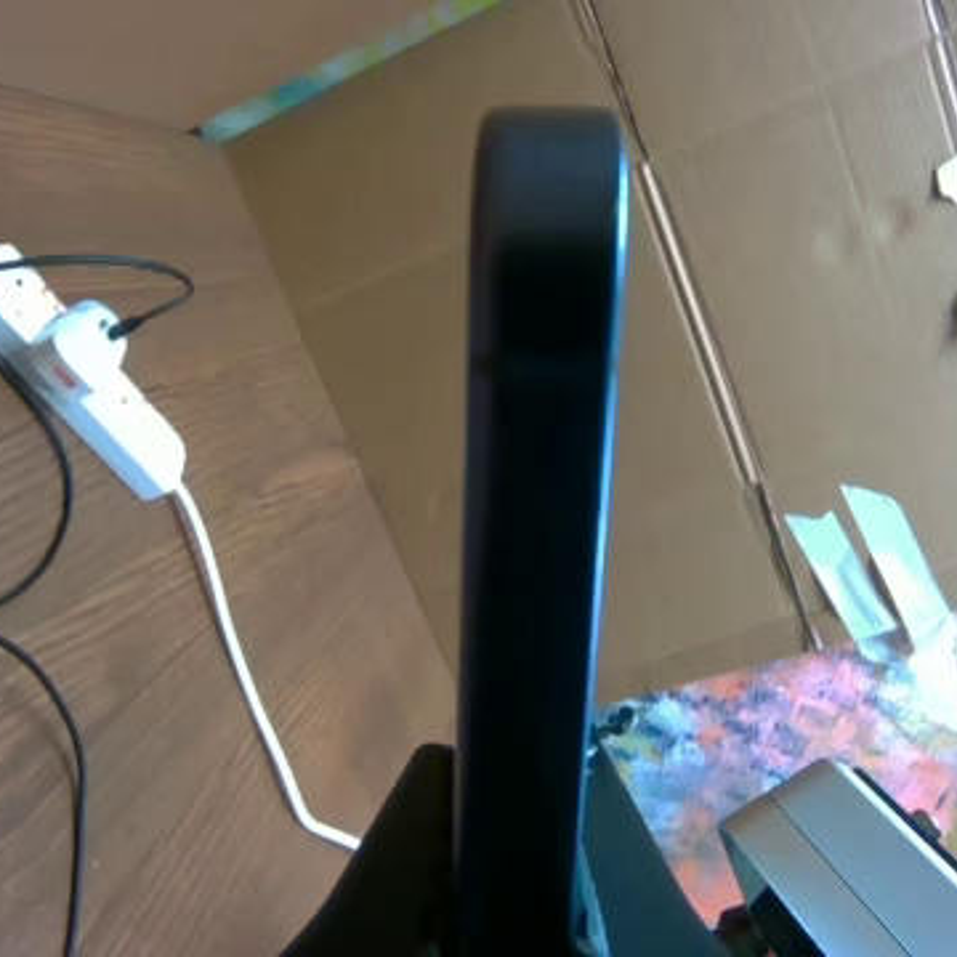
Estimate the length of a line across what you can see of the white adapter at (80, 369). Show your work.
Real size: about 6.1 cm
Opposite edges: (47, 402), (110, 341)
Apparent size = sqrt((110 - 47)^2 + (402 - 341)^2) = 88 px
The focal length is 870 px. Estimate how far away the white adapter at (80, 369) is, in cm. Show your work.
Depth = focal length * real size / apparent size = 870 * 6.1 / 88 = 60.3 cm
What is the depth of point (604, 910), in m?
0.07
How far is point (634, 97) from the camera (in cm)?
91.7
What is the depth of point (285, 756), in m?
0.72
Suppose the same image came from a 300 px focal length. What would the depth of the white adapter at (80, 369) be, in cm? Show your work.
Depth = focal length * real size / apparent size = 300 * 6.1 / 88 = 20.8 cm
